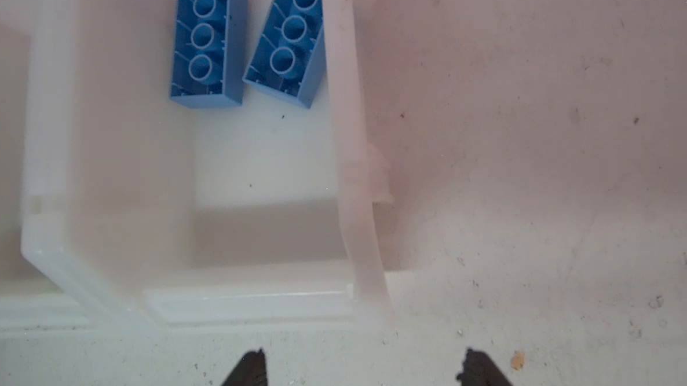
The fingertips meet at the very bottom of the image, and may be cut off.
1. What is the Euclidean distance from the gripper fingertips to the blue lego near 209,46?
163 millimeters
